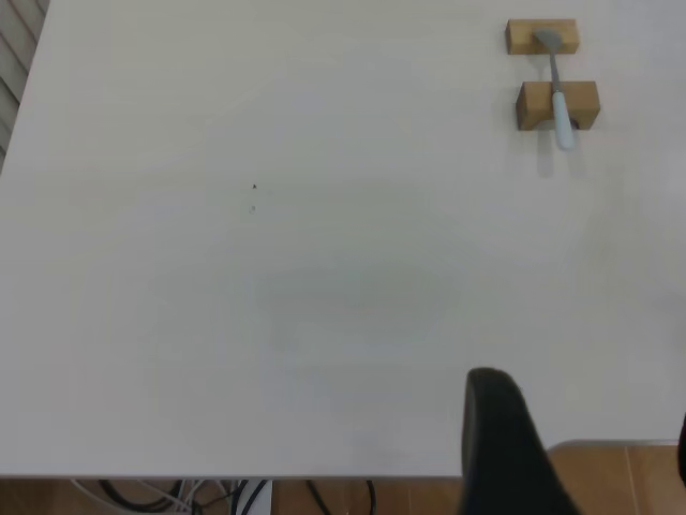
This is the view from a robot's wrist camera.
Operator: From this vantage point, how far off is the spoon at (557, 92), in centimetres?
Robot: Close to 55.2 cm.
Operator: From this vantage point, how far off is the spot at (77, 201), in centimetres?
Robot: Close to 55.6 cm.
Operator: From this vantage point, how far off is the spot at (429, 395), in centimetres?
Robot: Close to 47.8 cm.
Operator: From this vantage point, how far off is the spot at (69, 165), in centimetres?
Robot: Close to 57.1 cm.
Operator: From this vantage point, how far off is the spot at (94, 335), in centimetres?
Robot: Close to 50.3 cm.
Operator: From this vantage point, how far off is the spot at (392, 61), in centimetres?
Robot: Close to 61.7 cm.
